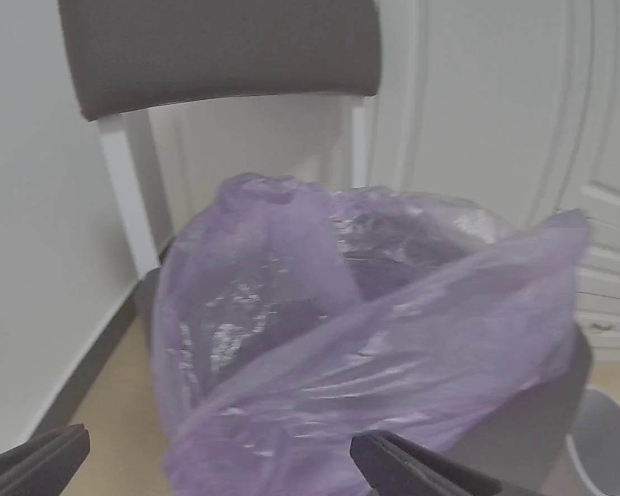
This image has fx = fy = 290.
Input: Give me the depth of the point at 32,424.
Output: 33.9 centimeters
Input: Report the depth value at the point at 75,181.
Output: 51.7 centimeters
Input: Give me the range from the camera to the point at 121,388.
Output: 55.5 centimeters
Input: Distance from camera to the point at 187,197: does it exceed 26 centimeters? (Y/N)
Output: Y
